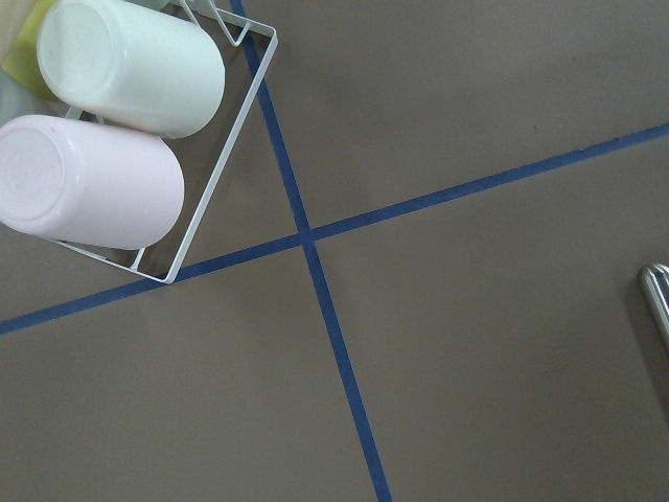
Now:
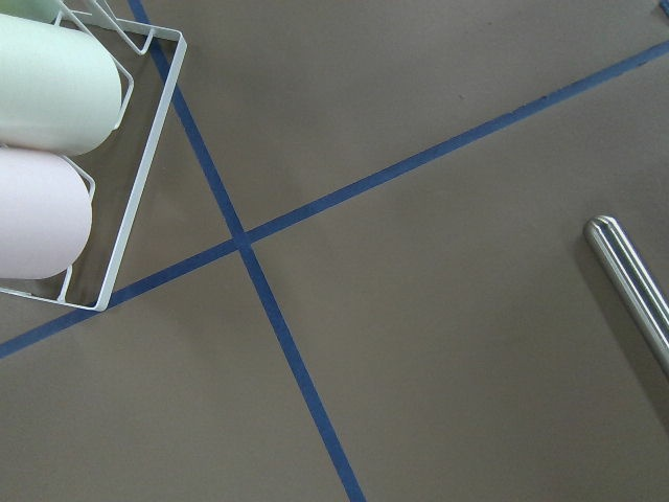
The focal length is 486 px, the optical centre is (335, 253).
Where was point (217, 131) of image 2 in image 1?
[297, 129]
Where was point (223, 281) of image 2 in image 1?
[284, 273]
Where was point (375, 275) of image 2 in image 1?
[429, 288]
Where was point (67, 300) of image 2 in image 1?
[139, 269]
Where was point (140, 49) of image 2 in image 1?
[235, 41]
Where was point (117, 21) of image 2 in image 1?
[218, 11]
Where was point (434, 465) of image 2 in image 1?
[460, 477]
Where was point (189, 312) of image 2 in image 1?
[249, 297]
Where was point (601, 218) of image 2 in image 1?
[657, 266]
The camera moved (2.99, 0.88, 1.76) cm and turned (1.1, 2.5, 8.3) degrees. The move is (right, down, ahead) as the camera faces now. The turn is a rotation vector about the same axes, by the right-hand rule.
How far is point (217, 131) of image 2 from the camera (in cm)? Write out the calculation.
Same point in image 1: (297, 129)
Lens distortion: small
With the camera's turn undone = (297, 129) rotated by (-1.1, -2.5, -8.3) degrees = (259, 147)
Shift in x = 259 − 217 = 42 px
Pixels from centre = 259 − 335 = -76 px
Depth = (focal length × move right − pixels from centre × move ahead) / shift = (486 × 2.99 − (-76) × 1.76) / 42 = (1453.14 − (-133.76)) / 42 = 1586.9 / 42 = 37.8 cm
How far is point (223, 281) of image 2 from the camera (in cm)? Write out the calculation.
Same point in image 1: (284, 273)
Lens distortion: small
With the camera's turn undone = (284, 273) rotated by (-1.1, -2.5, -8.3) degrees = (267, 291)
Shift in x = 267 − 223 = 44 px
Pixels from centre = 267 − 335 = -68 px
Depth = (focal length × move right − pixels from centre × move ahead) / shift = (486 × 2.99 − (-68) × 1.76) / 44 = (1453.14 − (-119.68)) / 44 = 1572.82 / 44 = 35.7 cm
